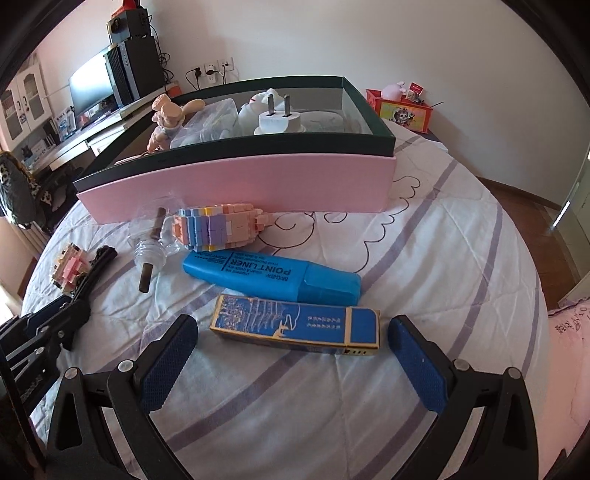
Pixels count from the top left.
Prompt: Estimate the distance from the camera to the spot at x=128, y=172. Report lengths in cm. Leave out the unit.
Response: 13.5

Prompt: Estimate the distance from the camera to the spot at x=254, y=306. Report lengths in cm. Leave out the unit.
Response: 10.3

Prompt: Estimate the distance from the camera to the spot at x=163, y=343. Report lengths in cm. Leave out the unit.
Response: 7.6

